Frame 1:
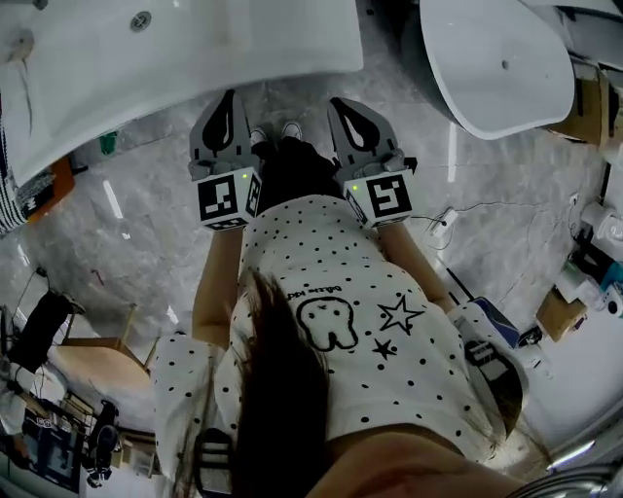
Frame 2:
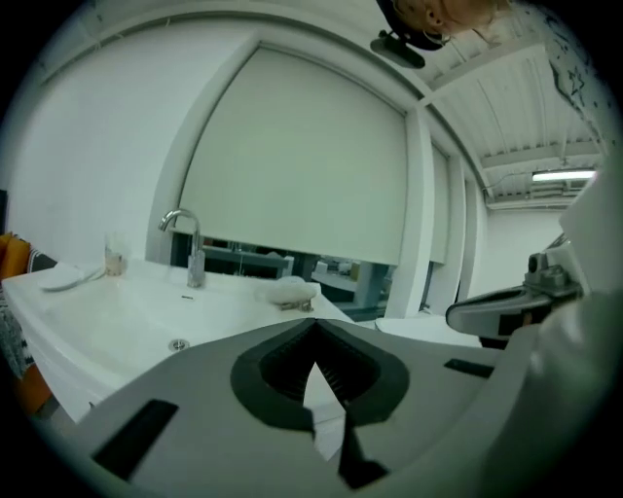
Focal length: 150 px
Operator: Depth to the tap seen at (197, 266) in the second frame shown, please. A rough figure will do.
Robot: 411 millimetres.
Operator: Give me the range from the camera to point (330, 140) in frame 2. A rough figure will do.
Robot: 836 millimetres.
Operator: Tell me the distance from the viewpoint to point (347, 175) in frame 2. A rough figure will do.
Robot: 903 millimetres.
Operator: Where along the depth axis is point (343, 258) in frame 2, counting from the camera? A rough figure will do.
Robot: 944 millimetres.
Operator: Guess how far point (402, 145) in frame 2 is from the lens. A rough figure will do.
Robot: 1086 millimetres.
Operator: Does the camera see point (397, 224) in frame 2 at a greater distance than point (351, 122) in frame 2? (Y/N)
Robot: Y.
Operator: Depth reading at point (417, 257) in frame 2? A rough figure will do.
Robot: 1011 millimetres.
